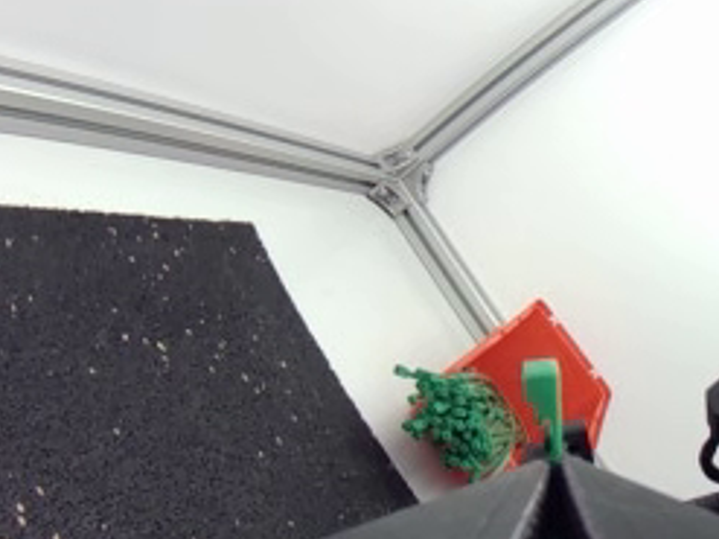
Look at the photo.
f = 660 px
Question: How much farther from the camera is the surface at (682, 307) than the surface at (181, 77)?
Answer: 6.9 in

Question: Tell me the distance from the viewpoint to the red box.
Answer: 28.2 in

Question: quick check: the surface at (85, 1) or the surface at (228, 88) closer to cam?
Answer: the surface at (85, 1)

